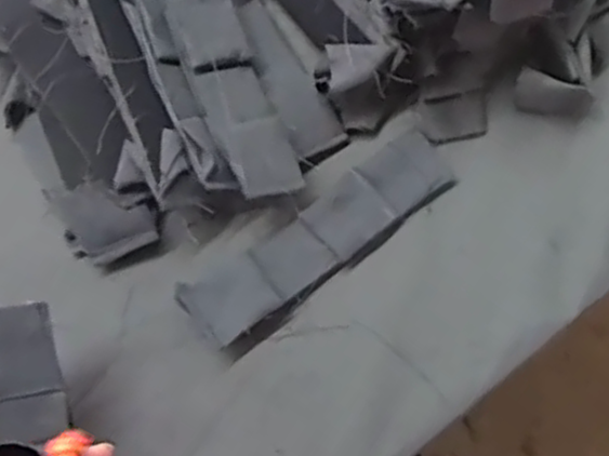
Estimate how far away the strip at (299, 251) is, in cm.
53.4
